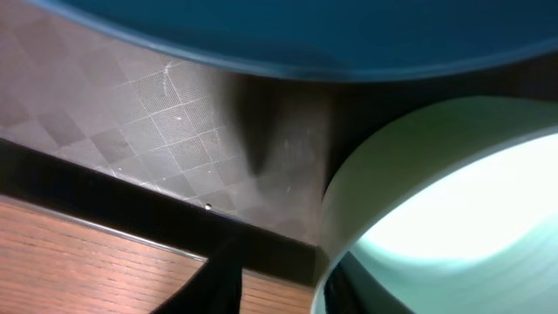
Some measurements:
pixel 213,237 depth (from camera): 12.8 cm.
camera range to pixel 195,260: 13.5 cm.
estimated depth of pixel 29,274: 14.1 cm.
estimated depth of pixel 250,187: 11.8 cm.
d(pixel 29,274, pixel 195,260): 8.6 cm.
pixel 322,234 depth from viewpoint: 9.1 cm.
depth to pixel 33,153: 10.6 cm.
